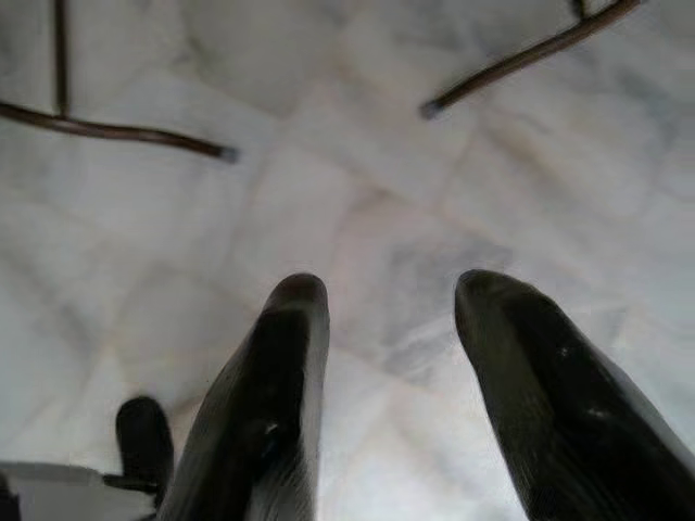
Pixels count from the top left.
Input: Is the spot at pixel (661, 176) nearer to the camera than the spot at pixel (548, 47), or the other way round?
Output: spot at pixel (548, 47)
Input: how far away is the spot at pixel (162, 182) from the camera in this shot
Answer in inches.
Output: 30.3
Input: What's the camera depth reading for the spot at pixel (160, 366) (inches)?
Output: 26.1
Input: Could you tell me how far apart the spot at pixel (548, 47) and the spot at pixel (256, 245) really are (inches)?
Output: 21.6
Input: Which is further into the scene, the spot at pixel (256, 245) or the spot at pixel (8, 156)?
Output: spot at pixel (8, 156)
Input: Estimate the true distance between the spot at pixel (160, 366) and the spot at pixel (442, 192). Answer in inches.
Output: 20.5
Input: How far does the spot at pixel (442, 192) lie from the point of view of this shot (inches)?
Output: 28.3
